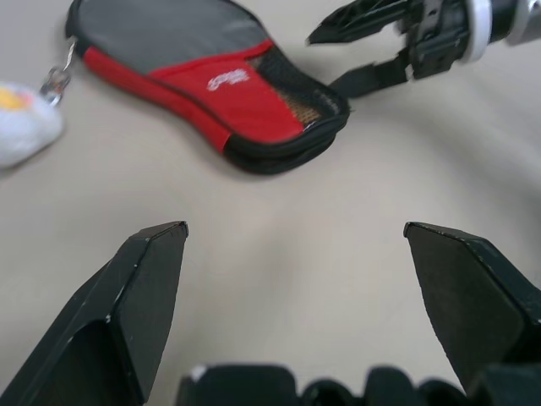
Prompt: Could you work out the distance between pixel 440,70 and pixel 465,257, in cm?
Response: Roughly 22.4 centimeters in a straight line.

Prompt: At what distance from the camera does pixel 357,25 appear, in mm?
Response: I'd estimate 227 millimeters.

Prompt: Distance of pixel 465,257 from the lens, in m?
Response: 0.074 meters.

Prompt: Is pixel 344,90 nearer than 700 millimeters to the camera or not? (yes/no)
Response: yes

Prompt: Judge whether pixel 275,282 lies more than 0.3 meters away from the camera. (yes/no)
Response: no

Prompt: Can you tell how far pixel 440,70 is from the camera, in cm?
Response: It's 24.8 centimeters away.

